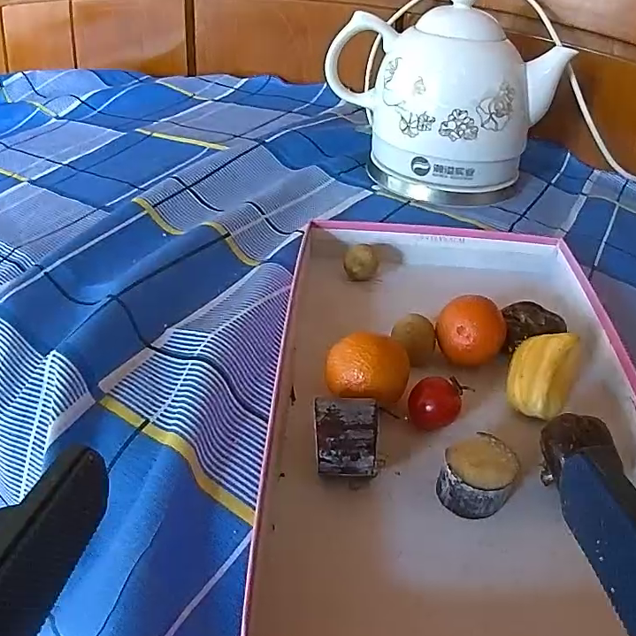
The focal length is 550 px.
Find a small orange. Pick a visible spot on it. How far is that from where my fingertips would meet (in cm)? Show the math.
Where the fingertips would meet: at (331, 430), depth ≈ 13.1 cm
Small orange: at (471, 328), depth ≈ 28.6 cm
Ahead = object depth - fingertip depth = 28.6 - 13.1 = 15.5 cm
Right of the fingertips ≈ 7.5 cm
Down from the fingertips ≈ -1.3 cm
Distance = sqrt(ahead^2 + right^2 + down^2) = sqrt(15.5^2 + 7.5^2 + (-1.3)^2) = 17.3 cm
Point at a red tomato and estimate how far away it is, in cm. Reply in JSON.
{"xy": [432, 404], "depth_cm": 25.4}
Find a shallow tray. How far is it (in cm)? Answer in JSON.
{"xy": [379, 595], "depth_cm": 19.2}
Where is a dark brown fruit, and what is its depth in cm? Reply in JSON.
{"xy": [525, 320], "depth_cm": 30.3}
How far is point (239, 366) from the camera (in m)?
0.286
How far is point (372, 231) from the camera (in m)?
0.381
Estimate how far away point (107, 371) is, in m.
0.284
